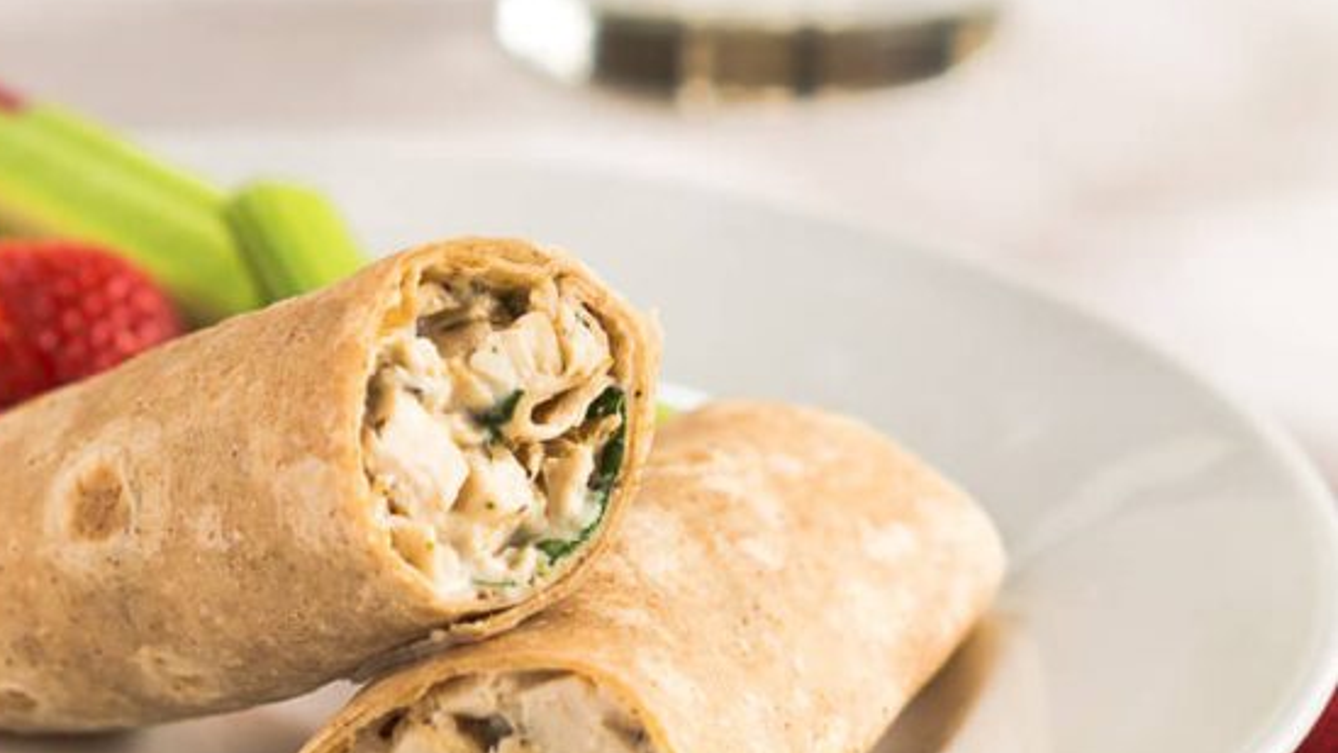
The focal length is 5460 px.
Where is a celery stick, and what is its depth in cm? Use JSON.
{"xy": [88, 196], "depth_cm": 69.8}
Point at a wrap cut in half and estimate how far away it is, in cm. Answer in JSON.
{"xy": [257, 503], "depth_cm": 56.0}
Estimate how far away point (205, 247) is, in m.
0.683
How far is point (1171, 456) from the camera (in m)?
0.616
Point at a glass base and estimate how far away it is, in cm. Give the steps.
Position in the image: (737, 18)
Edges: (498, 13), (998, 23)
Size in the image = √((998 − 498)² + (23 − 13)²) = 500 px
Real size ≈ 7.5 cm
Distance = focal length × real size ÷ size in the image = 5460 × 7.5 ÷ 500 = 81.9 cm
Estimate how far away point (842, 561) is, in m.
0.580
